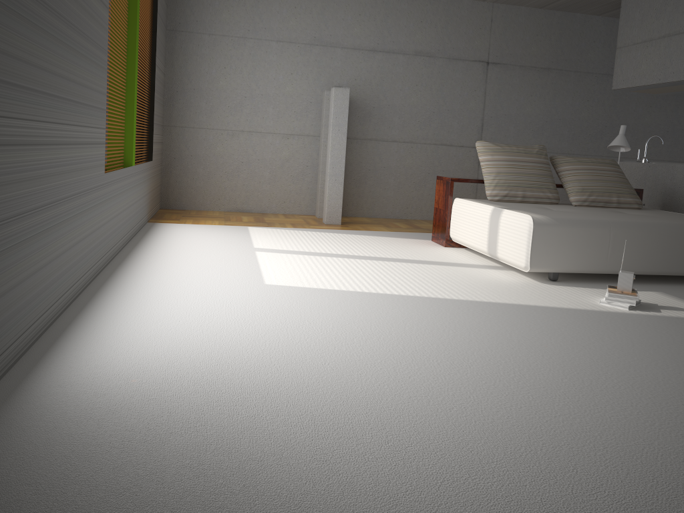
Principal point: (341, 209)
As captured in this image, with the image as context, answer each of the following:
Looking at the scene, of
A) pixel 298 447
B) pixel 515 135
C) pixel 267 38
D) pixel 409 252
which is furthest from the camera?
pixel 515 135

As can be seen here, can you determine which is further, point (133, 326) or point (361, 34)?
point (361, 34)

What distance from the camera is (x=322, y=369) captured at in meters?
2.49

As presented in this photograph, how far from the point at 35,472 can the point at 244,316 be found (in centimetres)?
161

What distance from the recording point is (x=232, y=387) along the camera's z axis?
2.25 m

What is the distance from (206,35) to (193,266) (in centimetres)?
431

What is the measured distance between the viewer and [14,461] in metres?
1.65

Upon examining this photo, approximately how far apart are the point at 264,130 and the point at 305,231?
2.01m

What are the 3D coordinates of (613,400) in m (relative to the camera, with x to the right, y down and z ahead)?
(1.09, 0.77, 2.36)

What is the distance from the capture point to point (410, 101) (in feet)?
27.3

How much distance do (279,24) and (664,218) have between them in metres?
5.20

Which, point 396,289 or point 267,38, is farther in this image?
point 267,38

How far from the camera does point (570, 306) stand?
3.89 meters

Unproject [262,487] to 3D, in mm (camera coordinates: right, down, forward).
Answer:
(-215, 756, 1605)

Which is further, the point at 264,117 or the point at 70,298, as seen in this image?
the point at 264,117

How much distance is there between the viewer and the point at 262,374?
7.86 feet

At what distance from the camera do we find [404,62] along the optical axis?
8.23 meters

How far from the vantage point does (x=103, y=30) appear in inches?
146

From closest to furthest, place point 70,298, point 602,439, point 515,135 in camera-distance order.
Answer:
point 602,439
point 70,298
point 515,135

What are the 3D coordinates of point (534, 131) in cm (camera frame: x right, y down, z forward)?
(285, -114, 873)

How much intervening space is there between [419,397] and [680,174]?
576 cm

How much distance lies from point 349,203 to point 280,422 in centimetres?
636

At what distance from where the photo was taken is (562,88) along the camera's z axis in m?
8.75
